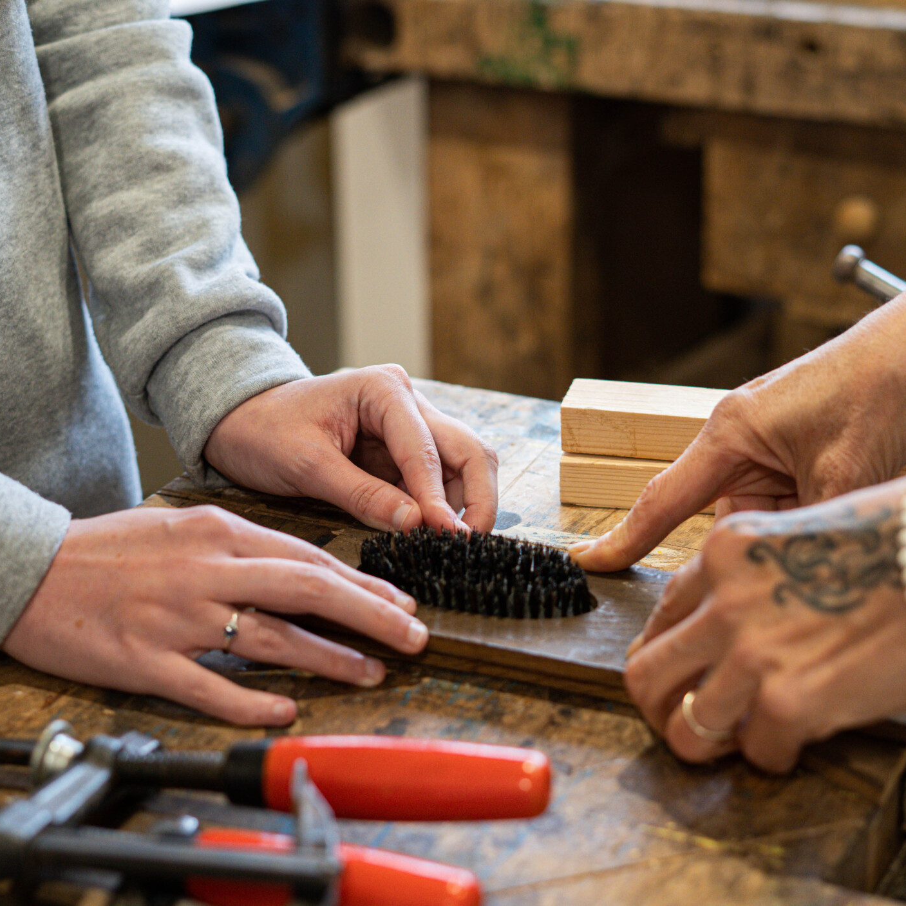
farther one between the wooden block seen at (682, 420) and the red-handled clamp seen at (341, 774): the wooden block
